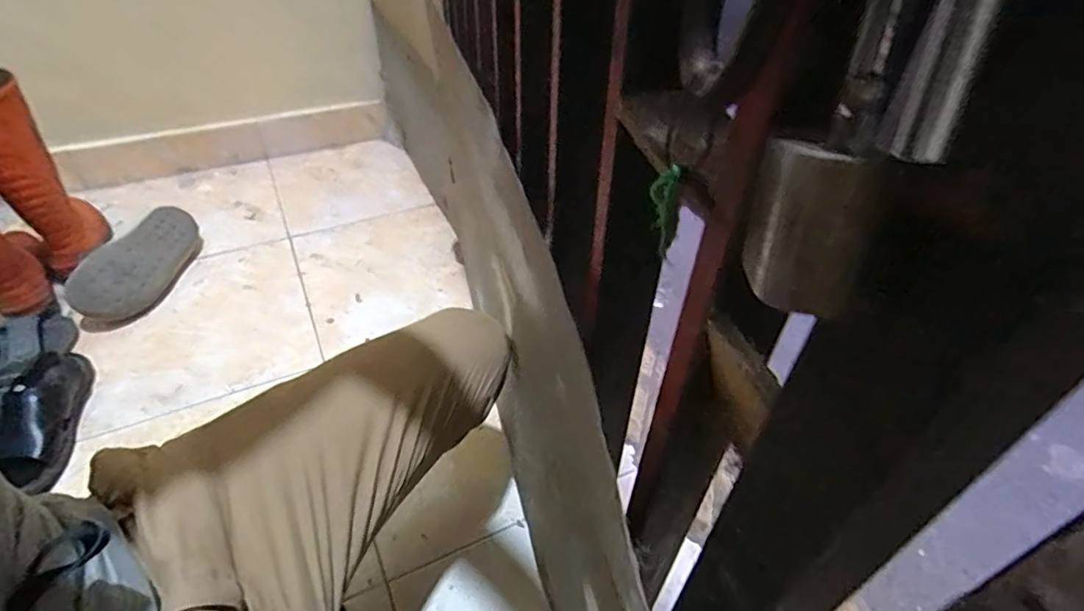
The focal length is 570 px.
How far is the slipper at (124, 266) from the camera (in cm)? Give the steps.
Edges: (72, 309), (198, 224)
Real size across the line of sight: about 29.4 cm
Size in pixels = sqrt((198 - 72)^2 + (309 - 224)^2) = 152 px
Depth = focal length * real size / size in pixels = 570 * 29.4 / 152 = 110.2 cm
